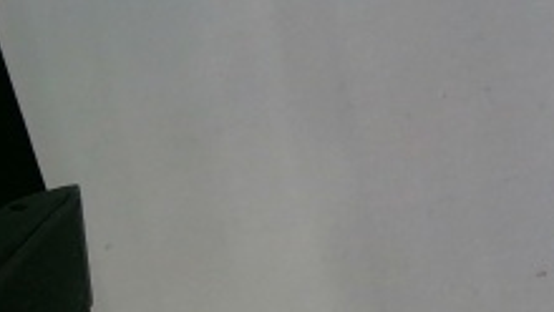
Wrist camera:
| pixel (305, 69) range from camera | 0.24 meters. |
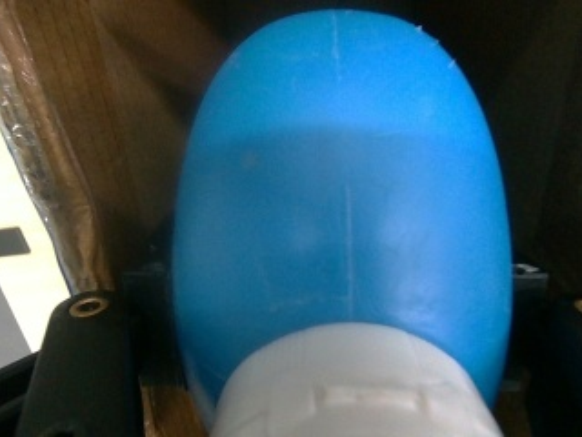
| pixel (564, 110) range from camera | 0.08 meters. |
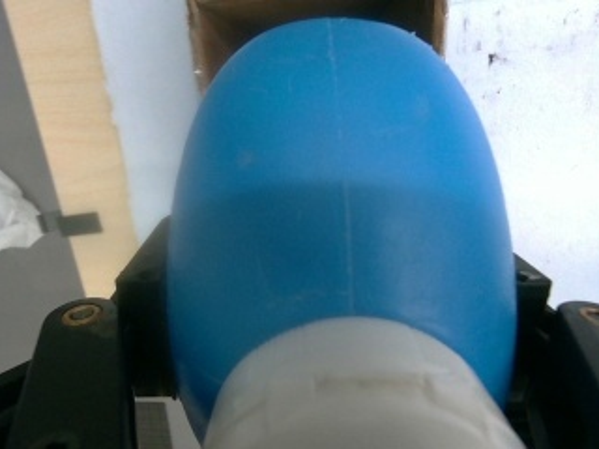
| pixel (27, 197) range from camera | 1.07 meters. |
